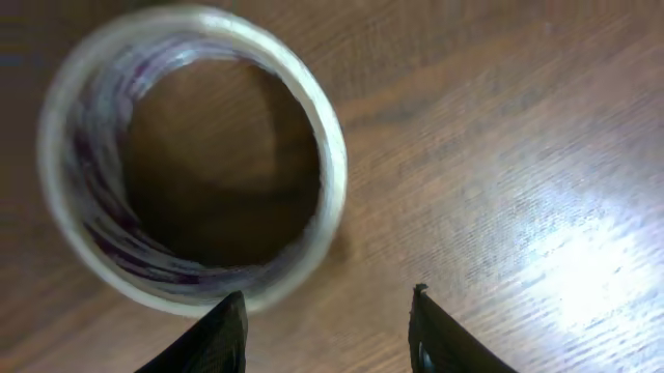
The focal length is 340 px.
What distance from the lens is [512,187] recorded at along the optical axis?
11.9 centimetres

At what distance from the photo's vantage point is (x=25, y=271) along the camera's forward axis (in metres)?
0.135

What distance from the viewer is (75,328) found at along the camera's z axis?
13.8cm

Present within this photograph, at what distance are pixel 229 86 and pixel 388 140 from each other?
59 mm

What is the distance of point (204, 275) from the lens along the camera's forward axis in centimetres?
12.5

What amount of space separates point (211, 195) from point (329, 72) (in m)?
0.062

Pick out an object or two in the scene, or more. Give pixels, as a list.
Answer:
- clear tape roll (104, 244)

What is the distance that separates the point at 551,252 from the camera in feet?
0.400

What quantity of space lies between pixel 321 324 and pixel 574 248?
9.8 centimetres

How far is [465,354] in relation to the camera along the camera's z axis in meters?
0.062

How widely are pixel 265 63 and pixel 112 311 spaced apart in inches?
4.56

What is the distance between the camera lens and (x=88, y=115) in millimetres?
111

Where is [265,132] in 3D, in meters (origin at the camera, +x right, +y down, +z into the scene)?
(-0.023, -0.019, 0.121)

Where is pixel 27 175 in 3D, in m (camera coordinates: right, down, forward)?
(-0.116, -0.004, 0.129)

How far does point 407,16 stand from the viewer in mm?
113
